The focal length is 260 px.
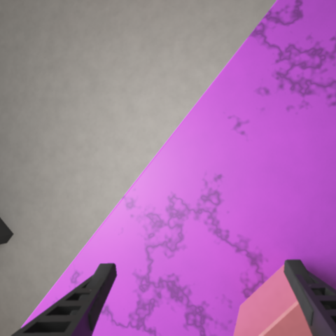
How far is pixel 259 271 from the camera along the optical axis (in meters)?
0.186

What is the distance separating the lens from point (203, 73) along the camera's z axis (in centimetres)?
107.9

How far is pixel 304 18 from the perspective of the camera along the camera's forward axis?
188 millimetres

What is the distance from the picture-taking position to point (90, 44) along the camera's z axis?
51.44 inches

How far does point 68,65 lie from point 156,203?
1.329 meters

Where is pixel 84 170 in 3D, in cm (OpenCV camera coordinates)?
(-37.8, 1.2, 125.7)

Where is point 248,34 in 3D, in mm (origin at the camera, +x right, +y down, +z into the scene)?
(333, -547, 1021)

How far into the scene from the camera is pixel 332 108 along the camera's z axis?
176 millimetres

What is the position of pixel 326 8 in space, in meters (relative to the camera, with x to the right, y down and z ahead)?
(0.121, -0.122, 0.183)

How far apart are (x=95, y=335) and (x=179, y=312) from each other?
8.1 cm

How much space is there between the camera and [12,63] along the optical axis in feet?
4.847

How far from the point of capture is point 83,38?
1.323 metres

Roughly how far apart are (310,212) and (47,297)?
0.795ft

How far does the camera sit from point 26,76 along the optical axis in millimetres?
1434

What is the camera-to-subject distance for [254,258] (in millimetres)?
188

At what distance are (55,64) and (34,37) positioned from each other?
0.217m
